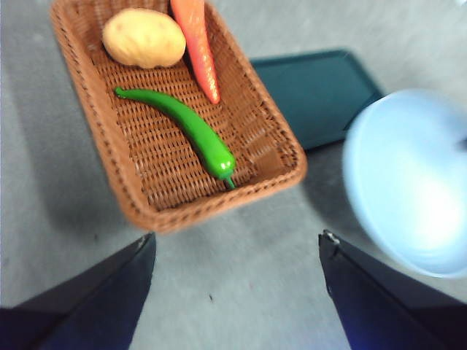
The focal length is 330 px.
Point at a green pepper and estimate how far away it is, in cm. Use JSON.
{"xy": [186, 127], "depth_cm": 35.7}
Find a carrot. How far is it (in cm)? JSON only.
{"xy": [198, 47], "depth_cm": 39.5}
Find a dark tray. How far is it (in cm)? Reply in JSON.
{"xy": [314, 90], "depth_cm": 49.1}
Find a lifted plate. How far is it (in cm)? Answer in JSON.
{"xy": [412, 183], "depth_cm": 40.8}
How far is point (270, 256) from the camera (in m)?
0.355
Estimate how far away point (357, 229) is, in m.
0.400
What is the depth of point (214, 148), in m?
0.346
